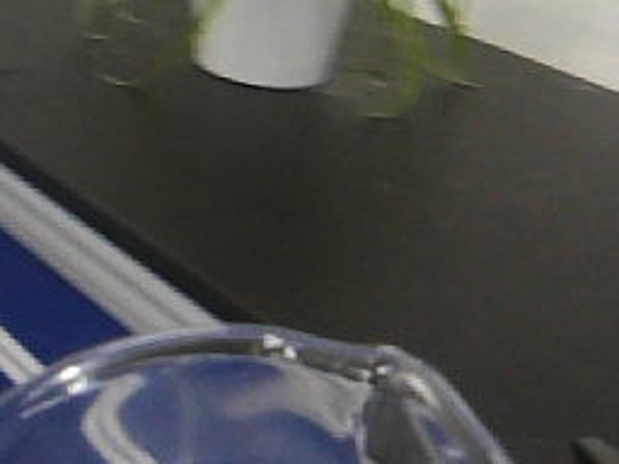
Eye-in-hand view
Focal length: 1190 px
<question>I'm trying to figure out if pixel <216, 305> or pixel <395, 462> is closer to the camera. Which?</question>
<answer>Pixel <395, 462>.</answer>
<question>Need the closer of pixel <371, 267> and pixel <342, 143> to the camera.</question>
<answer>Pixel <371, 267> is closer to the camera.</answer>
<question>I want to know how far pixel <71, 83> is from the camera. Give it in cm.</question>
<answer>Estimated at 112.5 centimetres.</answer>
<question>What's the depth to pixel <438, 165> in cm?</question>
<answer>About 107.4 centimetres.</answer>
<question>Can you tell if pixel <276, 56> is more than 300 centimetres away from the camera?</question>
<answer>No</answer>
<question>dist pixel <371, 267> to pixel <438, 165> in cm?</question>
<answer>Roughly 23.8 centimetres in a straight line.</answer>
